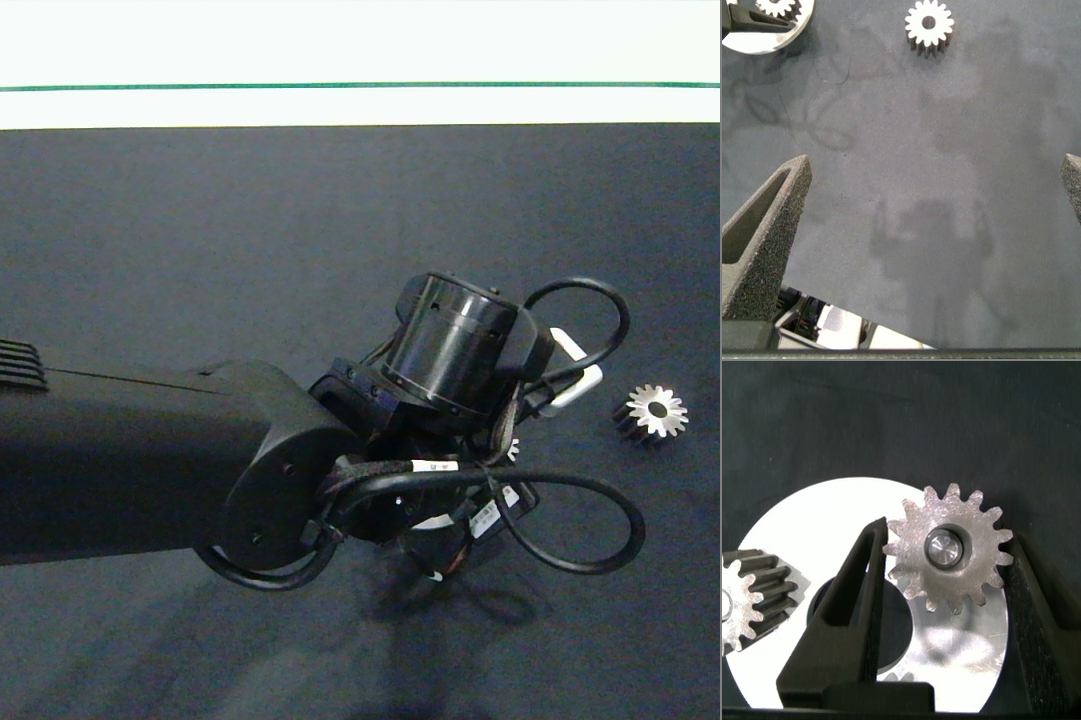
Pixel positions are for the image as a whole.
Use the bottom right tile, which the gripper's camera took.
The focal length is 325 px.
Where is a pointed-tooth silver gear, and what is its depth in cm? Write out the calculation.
Location: (947, 576)
Edges: (904, 512), (993, 587)
Size in pixels = √((993 − 904)² + (587 − 512)²) = 116 px
Real size ≈ 3.7 cm
Depth = focal length × real size ÷ size in pixels = 325 × 3.7 ÷ 116 = 10.4 cm
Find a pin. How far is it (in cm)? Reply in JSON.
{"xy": [943, 548], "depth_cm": 11.2}
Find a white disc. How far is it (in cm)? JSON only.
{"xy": [826, 511], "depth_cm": 14.9}
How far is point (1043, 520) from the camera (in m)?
0.153
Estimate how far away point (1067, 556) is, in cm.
15.4
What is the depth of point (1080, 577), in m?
0.154
